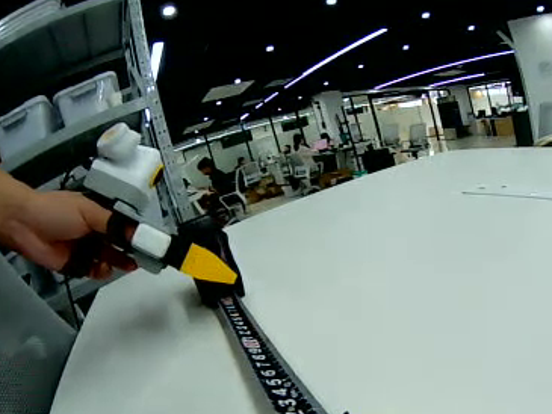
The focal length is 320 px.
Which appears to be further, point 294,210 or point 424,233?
point 294,210

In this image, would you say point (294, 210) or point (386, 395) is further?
point (294, 210)

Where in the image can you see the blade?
[259, 346]

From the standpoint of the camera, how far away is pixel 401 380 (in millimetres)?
130

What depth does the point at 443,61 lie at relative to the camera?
5.00m

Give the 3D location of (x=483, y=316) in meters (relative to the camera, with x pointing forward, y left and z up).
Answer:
(0.151, -0.122, -0.060)

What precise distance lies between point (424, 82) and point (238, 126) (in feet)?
11.62

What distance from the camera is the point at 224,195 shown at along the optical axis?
4.76 metres

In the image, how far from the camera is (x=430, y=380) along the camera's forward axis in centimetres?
12.2

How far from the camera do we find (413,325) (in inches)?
6.72

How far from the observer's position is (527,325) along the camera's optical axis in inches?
5.01

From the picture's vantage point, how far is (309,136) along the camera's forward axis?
5.84 metres

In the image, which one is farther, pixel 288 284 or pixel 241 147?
pixel 241 147

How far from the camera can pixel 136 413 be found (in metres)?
0.16

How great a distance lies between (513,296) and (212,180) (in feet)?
16.59

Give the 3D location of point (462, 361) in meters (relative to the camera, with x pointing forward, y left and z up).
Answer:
(0.125, -0.092, -0.074)

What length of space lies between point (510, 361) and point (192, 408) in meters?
0.18

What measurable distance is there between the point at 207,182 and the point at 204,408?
5294mm
